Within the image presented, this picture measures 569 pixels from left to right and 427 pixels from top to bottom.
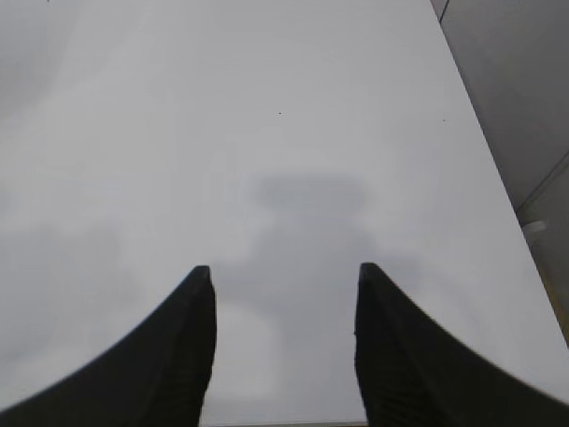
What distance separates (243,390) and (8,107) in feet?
1.178

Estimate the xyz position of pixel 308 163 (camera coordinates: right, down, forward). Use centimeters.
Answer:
(2.4, -4.9, 45.1)

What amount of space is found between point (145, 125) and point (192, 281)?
0.388m

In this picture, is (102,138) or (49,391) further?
(102,138)

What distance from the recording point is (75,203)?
1.328ft

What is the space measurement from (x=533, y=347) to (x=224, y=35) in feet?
1.494

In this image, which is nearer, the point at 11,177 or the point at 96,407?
the point at 96,407

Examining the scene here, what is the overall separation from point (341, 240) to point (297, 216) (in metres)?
0.045

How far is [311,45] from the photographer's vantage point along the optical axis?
55.3 centimetres

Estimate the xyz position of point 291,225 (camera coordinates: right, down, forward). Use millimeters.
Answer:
(7, 11, 410)

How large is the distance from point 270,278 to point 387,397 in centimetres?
29.1

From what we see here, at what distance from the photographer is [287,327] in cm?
35.9

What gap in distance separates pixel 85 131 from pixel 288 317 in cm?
26.9

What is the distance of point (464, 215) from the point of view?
0.432m

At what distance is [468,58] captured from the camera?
768 millimetres

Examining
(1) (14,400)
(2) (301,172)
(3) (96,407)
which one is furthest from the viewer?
(2) (301,172)

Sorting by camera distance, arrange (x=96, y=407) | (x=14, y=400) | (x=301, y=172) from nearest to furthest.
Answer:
(x=96, y=407) → (x=14, y=400) → (x=301, y=172)

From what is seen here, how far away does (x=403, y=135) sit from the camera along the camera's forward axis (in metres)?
0.483

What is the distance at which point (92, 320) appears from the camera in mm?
350

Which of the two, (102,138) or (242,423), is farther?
(102,138)

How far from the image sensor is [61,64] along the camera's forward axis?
498 mm

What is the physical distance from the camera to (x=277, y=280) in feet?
1.246

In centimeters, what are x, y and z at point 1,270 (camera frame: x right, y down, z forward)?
(-22.2, 4.5, 36.6)
